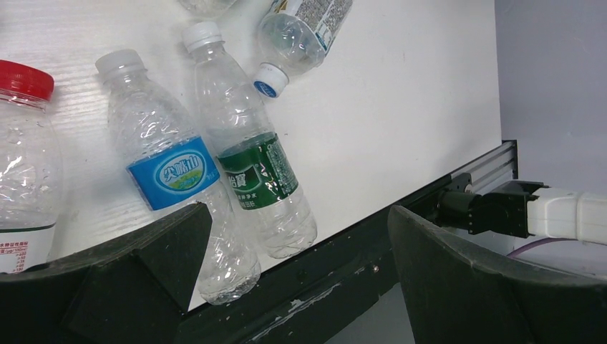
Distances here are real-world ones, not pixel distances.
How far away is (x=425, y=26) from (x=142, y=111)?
0.44 m

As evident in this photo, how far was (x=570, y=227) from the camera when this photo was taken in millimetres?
395

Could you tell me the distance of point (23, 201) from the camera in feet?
0.65

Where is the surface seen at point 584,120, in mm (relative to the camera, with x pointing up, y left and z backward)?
(108, -545, -605)

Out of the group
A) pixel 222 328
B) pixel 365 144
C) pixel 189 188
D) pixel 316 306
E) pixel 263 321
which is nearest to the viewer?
pixel 189 188

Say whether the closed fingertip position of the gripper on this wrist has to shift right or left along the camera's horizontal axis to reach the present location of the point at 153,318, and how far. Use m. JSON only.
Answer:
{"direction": "left", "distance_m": 0.044}

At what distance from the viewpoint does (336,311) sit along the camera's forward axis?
1.400ft

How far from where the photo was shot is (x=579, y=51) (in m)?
0.58

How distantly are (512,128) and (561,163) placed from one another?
0.12m

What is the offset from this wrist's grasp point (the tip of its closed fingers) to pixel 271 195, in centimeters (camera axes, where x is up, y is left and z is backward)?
(-0.1, 2.8, -13.7)

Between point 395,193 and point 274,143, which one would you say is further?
point 395,193

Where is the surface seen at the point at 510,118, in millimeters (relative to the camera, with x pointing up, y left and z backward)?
(129, -460, -697)

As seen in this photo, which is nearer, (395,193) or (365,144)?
(365,144)

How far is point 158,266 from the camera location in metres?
0.10

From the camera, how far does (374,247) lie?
462 millimetres

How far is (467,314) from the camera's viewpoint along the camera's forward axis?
75mm

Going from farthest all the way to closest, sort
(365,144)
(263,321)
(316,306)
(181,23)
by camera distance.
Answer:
(365,144) > (316,306) > (263,321) > (181,23)

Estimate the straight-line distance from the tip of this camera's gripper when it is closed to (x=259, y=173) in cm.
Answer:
13.6

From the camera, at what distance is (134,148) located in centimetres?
23.1

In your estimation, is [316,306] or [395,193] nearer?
[316,306]

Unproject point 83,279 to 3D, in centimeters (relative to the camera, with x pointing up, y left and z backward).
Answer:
(-2.3, 4.9, -6.7)

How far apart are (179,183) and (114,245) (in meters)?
0.15

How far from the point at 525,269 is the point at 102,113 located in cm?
29.7

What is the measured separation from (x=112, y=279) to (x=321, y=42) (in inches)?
10.95

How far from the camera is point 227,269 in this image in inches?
10.55

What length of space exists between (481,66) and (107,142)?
0.64 metres

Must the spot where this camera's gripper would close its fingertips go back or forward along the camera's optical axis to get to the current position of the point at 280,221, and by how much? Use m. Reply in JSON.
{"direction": "forward", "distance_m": 0.144}
